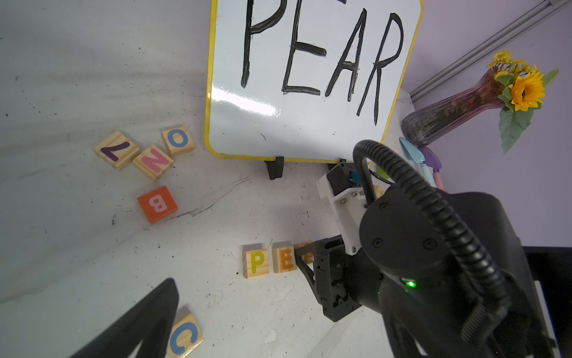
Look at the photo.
Is the whiteboard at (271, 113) less than 40 cm from the gripper's fingertips? yes
Compute the distance along the gripper's forward axis from the finger tips to the block at (118, 151). 14.5 cm
What lateral offset separates the block at (118, 151) from the gripper's fingertips? left: 17.8 cm
